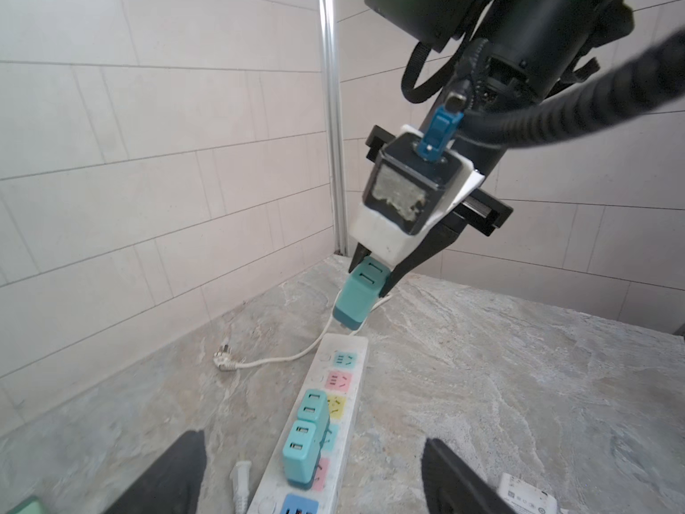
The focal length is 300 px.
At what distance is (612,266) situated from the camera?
59.5 centimetres

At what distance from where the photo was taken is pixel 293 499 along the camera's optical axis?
0.280 metres

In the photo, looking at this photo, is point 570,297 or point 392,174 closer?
point 392,174

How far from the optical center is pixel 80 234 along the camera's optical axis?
0.451 meters

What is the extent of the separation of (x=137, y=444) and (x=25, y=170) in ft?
1.297

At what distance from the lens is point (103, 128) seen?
0.456 m

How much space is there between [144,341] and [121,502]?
0.600 m

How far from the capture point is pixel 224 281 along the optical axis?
0.660 metres

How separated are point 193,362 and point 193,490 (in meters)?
0.498

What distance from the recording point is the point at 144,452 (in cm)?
35.6

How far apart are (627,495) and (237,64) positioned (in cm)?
82.2

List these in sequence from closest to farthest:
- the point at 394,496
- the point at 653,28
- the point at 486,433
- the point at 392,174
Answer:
the point at 392,174, the point at 394,496, the point at 486,433, the point at 653,28

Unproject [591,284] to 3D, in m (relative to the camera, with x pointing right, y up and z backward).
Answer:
(0.476, -0.051, -0.622)

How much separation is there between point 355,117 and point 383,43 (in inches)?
6.33

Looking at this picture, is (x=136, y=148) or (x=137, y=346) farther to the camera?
(x=137, y=346)

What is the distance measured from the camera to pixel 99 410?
1.377 ft

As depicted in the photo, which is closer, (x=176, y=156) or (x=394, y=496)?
(x=394, y=496)

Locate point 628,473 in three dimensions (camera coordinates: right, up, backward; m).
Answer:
(0.290, -0.208, -0.325)

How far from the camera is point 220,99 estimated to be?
23.38 inches

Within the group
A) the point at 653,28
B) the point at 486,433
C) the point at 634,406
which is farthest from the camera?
the point at 653,28

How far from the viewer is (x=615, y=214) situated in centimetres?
57.2

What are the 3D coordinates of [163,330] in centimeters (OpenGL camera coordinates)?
(-36.1, -13.9, -57.1)

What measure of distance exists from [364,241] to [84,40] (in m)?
0.553
